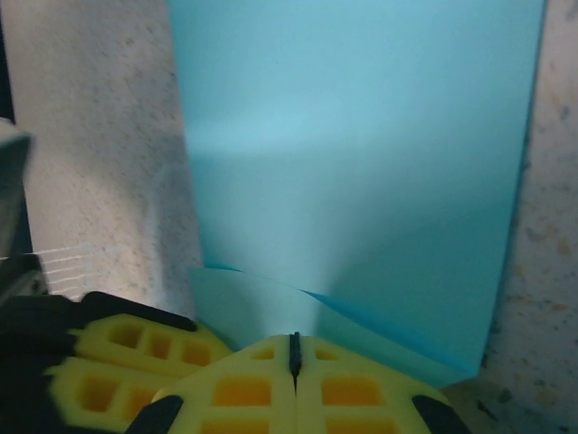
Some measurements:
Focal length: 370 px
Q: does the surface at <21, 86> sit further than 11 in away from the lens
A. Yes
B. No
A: A.
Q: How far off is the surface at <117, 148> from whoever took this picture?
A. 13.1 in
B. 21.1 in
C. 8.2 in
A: C.
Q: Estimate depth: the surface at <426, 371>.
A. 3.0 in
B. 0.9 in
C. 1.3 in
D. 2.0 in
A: A.
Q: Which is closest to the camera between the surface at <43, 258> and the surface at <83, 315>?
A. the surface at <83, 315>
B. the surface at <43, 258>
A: A.
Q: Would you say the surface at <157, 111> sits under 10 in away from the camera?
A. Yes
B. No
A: A.
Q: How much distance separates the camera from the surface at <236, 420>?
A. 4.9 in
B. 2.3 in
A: B.
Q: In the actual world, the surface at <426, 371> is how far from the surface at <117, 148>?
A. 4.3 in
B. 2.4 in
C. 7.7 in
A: C.
